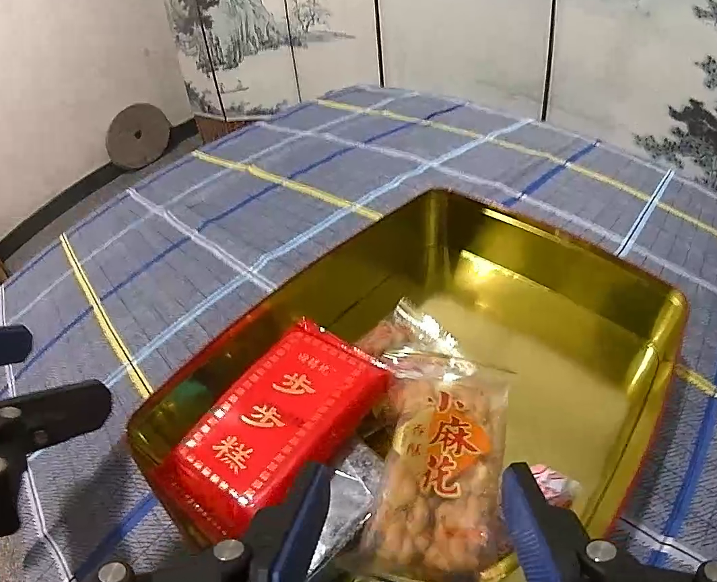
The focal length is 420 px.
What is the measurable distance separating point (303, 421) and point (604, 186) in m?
0.378

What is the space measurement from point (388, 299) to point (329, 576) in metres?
0.169

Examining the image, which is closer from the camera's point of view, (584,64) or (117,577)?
(117,577)

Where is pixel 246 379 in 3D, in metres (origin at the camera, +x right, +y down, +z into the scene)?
(-0.049, 0.037, 0.173)

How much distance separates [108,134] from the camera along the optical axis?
227.5 cm

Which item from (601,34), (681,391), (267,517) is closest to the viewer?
(267,517)

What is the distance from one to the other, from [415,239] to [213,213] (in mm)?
218

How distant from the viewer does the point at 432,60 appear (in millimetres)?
1031

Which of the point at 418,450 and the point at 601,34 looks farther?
the point at 601,34

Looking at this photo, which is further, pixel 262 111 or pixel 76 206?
pixel 76 206

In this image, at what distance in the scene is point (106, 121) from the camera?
7.460ft

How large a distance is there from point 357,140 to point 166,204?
232 millimetres

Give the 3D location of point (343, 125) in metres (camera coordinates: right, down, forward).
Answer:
(-0.025, -0.226, 0.532)

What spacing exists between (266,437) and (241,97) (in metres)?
1.889

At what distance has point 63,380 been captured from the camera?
0.819 feet

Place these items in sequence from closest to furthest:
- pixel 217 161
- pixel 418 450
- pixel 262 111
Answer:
pixel 418 450, pixel 217 161, pixel 262 111

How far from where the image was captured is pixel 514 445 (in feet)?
0.576

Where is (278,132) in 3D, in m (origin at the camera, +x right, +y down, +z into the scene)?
(-0.116, -0.226, 0.550)

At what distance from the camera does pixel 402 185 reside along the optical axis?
14.89 inches

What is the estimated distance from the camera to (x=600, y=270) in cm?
20.6

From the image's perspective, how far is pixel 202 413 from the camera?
0.187 metres

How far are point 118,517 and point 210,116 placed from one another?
2.145 metres

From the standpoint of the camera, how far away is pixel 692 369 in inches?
7.39
